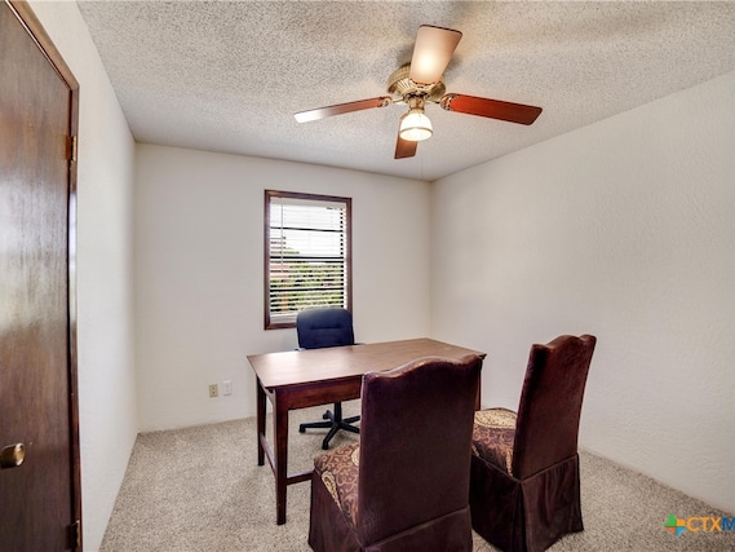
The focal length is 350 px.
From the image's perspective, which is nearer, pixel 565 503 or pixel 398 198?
pixel 565 503

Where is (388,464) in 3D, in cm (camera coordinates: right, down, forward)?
(7, 69, 128)

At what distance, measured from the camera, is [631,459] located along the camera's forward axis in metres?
2.43

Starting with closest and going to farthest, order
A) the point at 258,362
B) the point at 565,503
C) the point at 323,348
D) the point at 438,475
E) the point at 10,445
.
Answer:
the point at 10,445
the point at 438,475
the point at 565,503
the point at 258,362
the point at 323,348

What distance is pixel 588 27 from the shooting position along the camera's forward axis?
1.60 metres

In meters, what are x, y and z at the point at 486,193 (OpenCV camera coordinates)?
(1.20, -0.83, 3.57)

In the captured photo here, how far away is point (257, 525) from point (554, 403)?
165 cm

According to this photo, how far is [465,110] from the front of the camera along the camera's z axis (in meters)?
1.86

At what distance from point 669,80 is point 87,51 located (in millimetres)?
3055

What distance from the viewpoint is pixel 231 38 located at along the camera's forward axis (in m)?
1.64

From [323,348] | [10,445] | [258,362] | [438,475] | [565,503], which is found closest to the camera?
[10,445]

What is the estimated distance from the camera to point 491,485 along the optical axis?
5.75 ft

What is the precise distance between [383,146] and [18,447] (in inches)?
116

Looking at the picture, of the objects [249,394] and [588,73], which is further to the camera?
[249,394]

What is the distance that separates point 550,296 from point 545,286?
97mm

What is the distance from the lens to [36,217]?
3.39 feet

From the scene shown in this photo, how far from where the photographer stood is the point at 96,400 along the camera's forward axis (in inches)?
66.8

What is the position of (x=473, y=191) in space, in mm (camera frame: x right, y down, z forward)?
(1114, -885, 3730)

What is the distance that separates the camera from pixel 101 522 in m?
1.70

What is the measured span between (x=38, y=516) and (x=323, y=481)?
3.28 ft

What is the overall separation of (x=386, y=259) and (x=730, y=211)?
108 inches

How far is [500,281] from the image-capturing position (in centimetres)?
341
